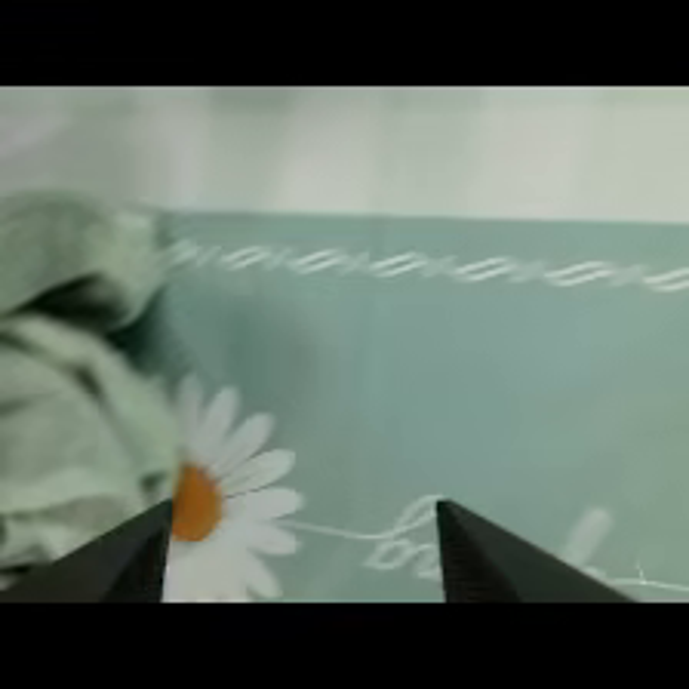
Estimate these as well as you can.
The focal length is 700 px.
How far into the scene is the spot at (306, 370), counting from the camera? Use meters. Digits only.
0.318

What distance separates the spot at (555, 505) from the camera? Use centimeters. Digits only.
28.6

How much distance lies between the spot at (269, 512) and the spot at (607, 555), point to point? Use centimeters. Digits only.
14.6

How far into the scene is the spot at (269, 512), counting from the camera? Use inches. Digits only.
13.0

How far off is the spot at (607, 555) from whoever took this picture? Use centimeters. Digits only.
28.2

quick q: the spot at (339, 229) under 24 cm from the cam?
no

